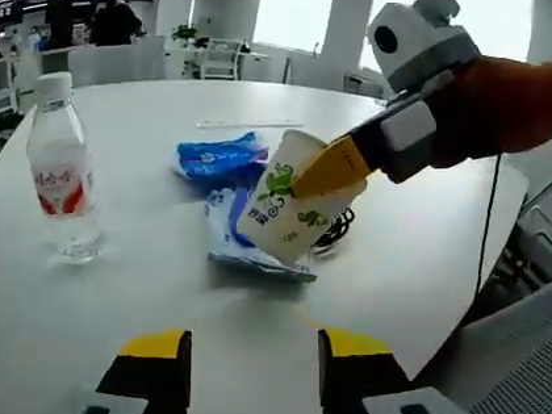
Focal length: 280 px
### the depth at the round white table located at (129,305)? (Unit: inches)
7.9 inches

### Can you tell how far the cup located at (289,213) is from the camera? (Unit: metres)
0.179 metres

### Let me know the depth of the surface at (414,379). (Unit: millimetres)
193 millimetres

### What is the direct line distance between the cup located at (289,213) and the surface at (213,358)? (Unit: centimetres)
12.4 centimetres

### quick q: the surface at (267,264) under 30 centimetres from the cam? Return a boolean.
True

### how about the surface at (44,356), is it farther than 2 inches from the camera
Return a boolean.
True

